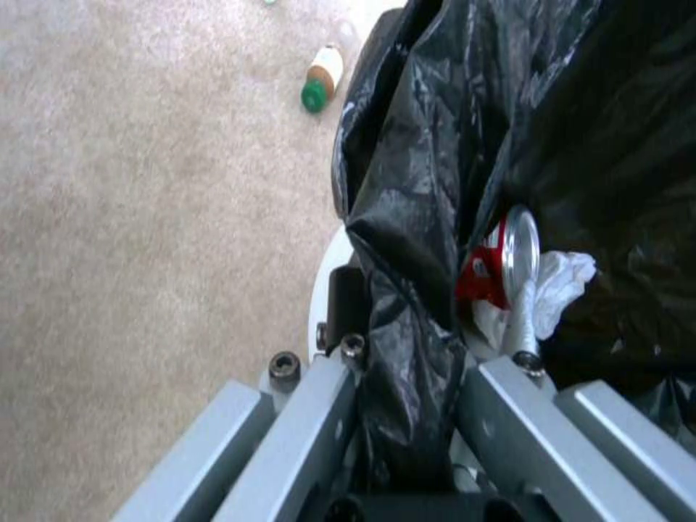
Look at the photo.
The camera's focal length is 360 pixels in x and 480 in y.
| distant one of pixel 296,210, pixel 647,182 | pixel 296,210 |
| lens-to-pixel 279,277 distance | 0.491 m |
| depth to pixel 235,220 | 0.496 m |
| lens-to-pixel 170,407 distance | 0.393 m |
